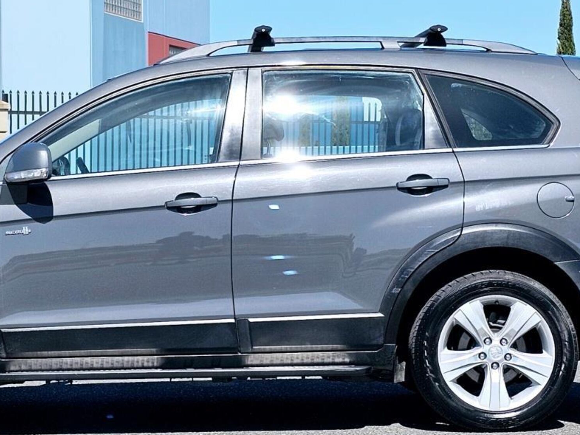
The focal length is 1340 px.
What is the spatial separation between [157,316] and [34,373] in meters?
0.66

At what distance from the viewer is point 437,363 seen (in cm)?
664

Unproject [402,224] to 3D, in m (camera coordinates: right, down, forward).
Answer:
(0.55, 0.04, 6.61)

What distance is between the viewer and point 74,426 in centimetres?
694

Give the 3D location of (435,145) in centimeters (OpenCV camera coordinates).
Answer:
(72, -36, 678)

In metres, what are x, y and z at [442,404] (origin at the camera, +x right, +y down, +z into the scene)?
(0.75, 0.92, 6.64)

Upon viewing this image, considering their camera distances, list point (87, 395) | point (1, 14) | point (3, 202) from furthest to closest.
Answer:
1. point (1, 14)
2. point (87, 395)
3. point (3, 202)

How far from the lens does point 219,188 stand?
6.52 meters

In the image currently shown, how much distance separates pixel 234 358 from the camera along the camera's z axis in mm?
6499

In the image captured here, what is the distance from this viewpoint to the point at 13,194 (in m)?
6.46

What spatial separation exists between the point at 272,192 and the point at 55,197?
1057 millimetres

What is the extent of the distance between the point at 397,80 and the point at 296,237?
0.99 metres

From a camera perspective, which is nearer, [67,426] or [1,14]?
[67,426]

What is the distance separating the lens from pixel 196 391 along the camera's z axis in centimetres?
816

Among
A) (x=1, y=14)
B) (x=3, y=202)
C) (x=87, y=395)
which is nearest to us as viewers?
(x=3, y=202)

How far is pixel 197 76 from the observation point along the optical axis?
681 centimetres

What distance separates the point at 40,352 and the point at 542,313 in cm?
246

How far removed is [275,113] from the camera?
674cm

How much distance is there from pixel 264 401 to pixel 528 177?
6.95ft

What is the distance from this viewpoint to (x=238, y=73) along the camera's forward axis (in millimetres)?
6792

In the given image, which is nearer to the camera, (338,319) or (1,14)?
(338,319)

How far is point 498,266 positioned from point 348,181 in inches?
35.7

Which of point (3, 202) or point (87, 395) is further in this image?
point (87, 395)
